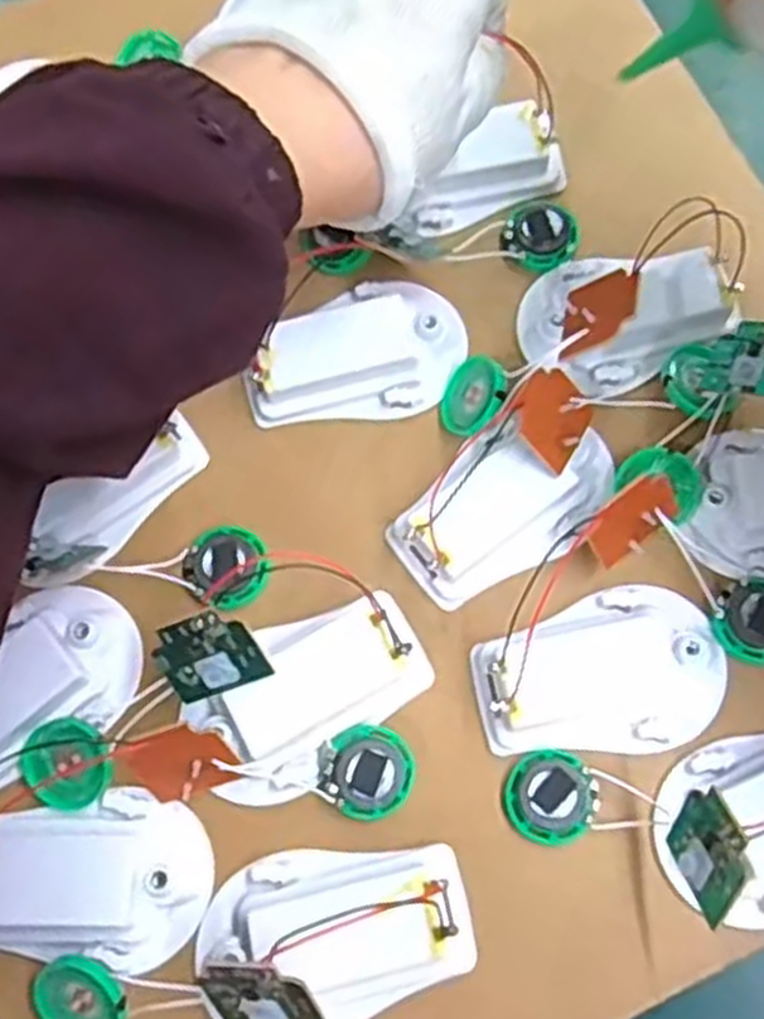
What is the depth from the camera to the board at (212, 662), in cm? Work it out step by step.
Edges: (158, 670), (253, 636)
Physical size parallel to the image plane ≈ 3.0 cm
Apparent size = √((253 - 158)² + (670 - 636)²) = 101 px
Focal length ≈ 980 px
Distance = focal length × physical size / apparent size = 980 × 3.0 / 101 = 29.1 cm
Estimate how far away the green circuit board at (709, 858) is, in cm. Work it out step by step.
Edges: (711, 787), (716, 928)
Physical size parallel to the image plane ≈ 3.9 cm
Apparent size = √((716 - 711)² + (928 - 787)²) = 141 px
Distance = focal length × physical size / apparent size = 980 × 3.9 / 141 = 27.1 cm
